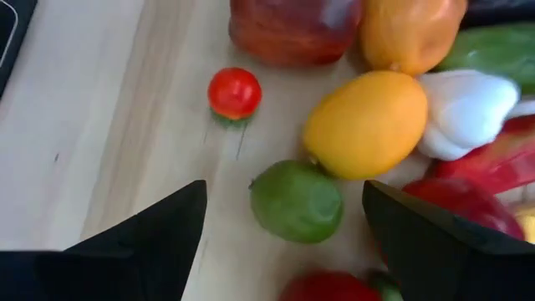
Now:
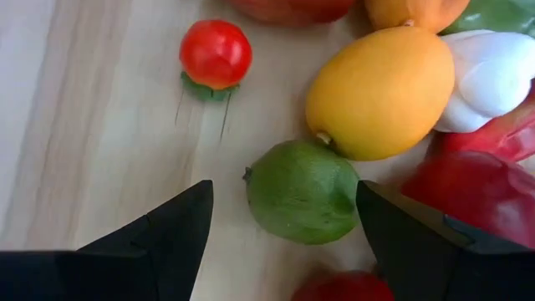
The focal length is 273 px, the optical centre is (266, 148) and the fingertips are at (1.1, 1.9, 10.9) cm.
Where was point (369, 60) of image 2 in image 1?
[351, 100]
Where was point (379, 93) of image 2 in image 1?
[360, 125]
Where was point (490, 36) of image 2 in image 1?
[468, 77]
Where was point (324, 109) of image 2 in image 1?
[313, 137]
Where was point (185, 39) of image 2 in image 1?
[211, 82]
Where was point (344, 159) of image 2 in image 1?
[330, 177]
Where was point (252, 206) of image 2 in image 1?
[255, 210]
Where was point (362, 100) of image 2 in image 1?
[345, 131]
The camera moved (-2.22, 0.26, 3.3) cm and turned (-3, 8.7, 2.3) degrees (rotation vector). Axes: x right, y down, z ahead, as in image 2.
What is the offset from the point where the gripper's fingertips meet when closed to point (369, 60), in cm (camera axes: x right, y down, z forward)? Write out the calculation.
Same point in image 1: (351, 100)
Lens distortion: small
With the camera's turn undone = (351, 100) rotated by (3, -8.7, -2.3) degrees = (306, 85)
Shift in x = 306 - 369 = -63 px
Pixels from centre = 306 - 266 = 40 px
Depth = (focal length * move right - pixels from centre * move ahead) / shift = (273 * (-2.22) - 40 * 3.3) / (-63) = (-606.06 - 132) / (-63) = -738.06 / (-63) = 11.7 cm
Right of the camera = (x - centre x) * depth / focal length = (369 - 266) * 11.7 / 273 = 4.4 cm
Down from the camera = (y - centre y) * depth / focal length = (60 - 148) * 11.7 / 273 = -3.8 cm
Offset = (right, down, depth) - fingertips = (4.4, -3.8, 11.7) - (1.1, 1.9, 10.9) = (3.3, -5.7, 0.8) cm
If I closed now, would that point be between the fingertips? no
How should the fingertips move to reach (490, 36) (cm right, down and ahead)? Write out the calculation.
Same point in image 1: (468, 77)
Lens distortion: small
With the camera's turn undone = (468, 77) rotated by (3, -8.7, -2.3) degrees = (409, 62)
Shift in x = 409 - 490 = -81 px
Pixels from centre = 409 - 266 = 143 px
Depth = (focal length * move right - pixels from centre * move ahead) / shift = (273 * (-2.22) - 143 * 3.3) / (-81) = (-606.06 - 471.9) / (-81) = -1077.96 / (-81) = 13.3 cm
Right of the camera ~ 11.1 cm
Down from the camera ~ -5.5 cm
Offset = (right, down, depth) - fingertips = (11.1, -5.5, 13.3) - (1.1, 1.9, 10.9) = (10.0, -7.4, 2.4) cm
If I closed now, would that point be between the fingertips? no
